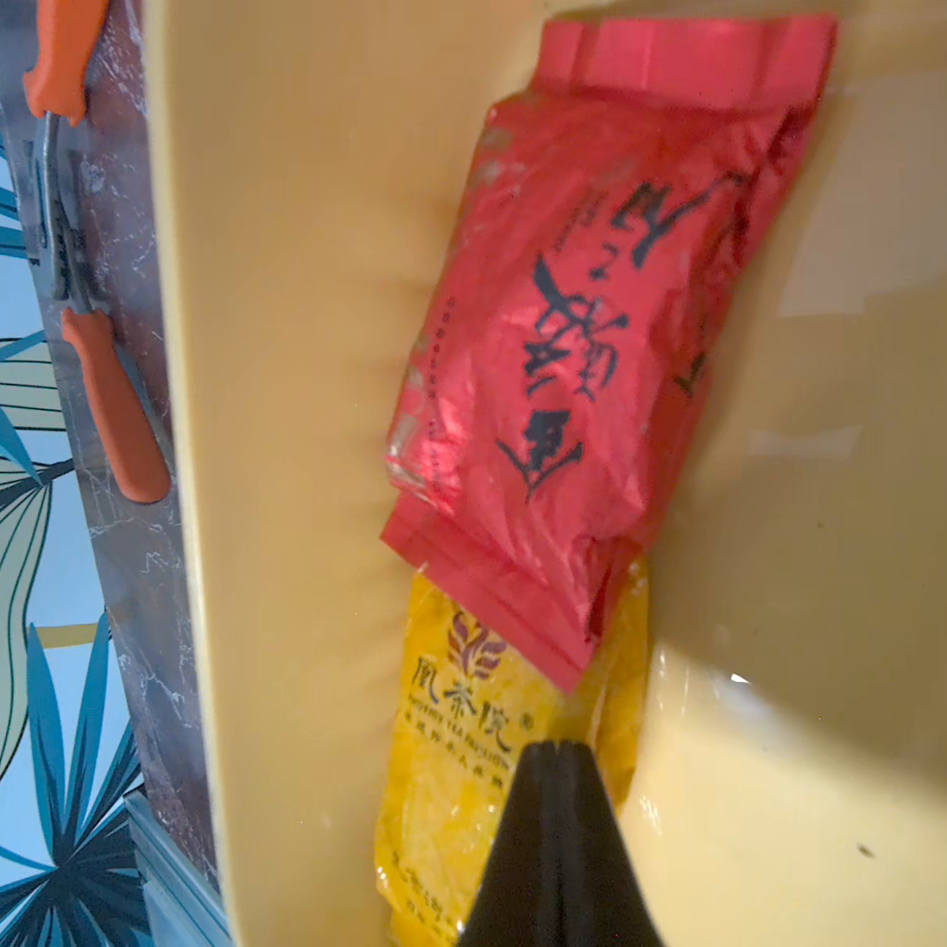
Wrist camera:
**Question:** What's the along-axis gap between the gripper tips and the yellow tea bag at x=455, y=739?
**Answer:** 0.012 metres

**Question:** hand lined up w/ the yellow tea bag at x=455, y=739 to within 0.04 metres? Write 1 for yes and 0 for no.
**Answer:** 1

